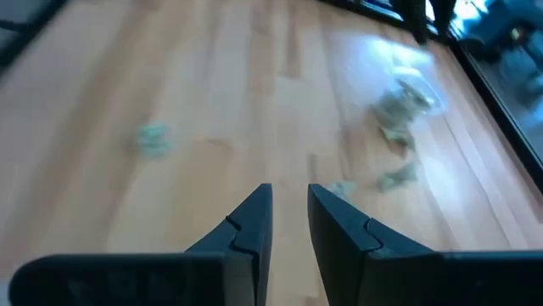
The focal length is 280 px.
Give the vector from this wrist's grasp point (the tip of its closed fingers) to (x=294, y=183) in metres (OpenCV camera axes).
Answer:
(0.016, 0.016, 0.191)

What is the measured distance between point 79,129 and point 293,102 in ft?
0.81

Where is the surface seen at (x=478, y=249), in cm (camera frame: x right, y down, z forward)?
(25.0, 11.7, 32.8)

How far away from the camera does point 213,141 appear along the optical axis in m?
0.30

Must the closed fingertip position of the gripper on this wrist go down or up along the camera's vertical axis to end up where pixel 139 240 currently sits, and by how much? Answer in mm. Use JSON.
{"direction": "down", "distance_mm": 53}

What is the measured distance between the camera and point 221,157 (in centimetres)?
29.0

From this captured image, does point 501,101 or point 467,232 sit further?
point 501,101

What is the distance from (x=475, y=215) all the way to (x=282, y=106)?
290 millimetres

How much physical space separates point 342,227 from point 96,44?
14.44 inches

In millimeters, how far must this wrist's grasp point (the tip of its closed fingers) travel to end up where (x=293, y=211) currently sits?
176

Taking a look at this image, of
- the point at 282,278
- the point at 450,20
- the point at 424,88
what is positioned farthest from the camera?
the point at 424,88

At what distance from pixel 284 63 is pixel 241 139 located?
0.17 metres

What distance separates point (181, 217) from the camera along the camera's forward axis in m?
0.24

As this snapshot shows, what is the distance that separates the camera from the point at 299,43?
46.4 cm

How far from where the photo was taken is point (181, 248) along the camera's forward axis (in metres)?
0.23

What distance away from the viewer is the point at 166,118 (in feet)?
0.97

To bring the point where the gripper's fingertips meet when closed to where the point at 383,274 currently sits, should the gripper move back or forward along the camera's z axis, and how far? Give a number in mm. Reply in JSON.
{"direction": "back", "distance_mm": 54}

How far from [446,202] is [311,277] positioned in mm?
225

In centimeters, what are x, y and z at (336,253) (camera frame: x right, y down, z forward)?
(1.9, 2.9, 7.8)

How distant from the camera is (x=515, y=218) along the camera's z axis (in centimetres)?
38.1

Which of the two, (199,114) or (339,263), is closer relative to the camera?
(339,263)

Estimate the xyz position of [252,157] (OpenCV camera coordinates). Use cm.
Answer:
(-1.9, 0.7, 30.2)

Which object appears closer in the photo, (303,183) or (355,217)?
(355,217)

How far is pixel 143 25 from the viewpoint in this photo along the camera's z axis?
36.9 cm

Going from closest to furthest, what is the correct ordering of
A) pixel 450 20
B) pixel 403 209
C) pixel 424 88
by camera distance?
pixel 403 209 < pixel 450 20 < pixel 424 88

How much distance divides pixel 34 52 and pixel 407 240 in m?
0.38

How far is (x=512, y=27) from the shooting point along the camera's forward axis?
2714 mm
